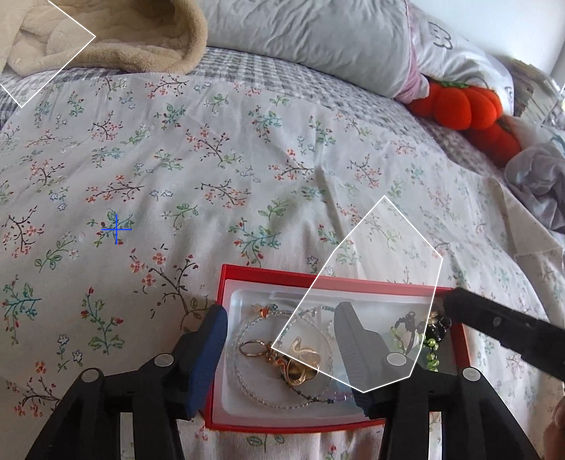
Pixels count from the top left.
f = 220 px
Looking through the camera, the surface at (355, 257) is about 24.2 cm away.
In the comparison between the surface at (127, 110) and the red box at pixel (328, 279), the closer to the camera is the red box at pixel (328, 279).
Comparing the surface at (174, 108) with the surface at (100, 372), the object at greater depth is the surface at (174, 108).
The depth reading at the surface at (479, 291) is 26.6 cm.
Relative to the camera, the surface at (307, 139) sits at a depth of 34.5 cm.
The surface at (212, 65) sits 37.9 cm from the camera.
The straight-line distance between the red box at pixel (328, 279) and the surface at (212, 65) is 43.2 cm.
